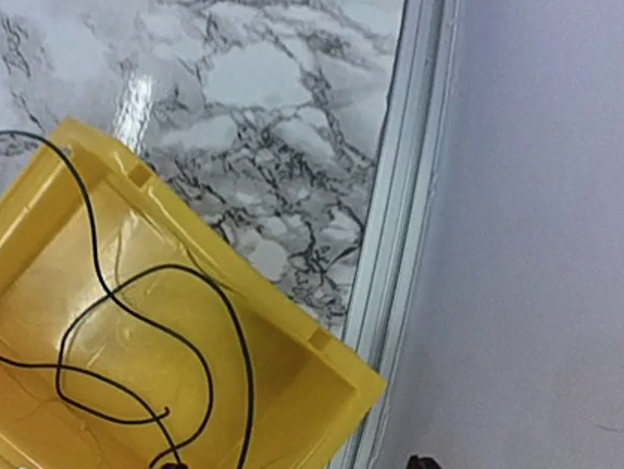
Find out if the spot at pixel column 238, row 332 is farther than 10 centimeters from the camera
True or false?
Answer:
True
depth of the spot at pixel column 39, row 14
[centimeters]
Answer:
23.9 centimeters
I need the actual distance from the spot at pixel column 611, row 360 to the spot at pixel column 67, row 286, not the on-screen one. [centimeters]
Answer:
24.1 centimeters
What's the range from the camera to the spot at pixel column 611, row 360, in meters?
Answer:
0.162 meters
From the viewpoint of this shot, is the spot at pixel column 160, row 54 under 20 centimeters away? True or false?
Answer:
False
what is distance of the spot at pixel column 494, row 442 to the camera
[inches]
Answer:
8.3 inches
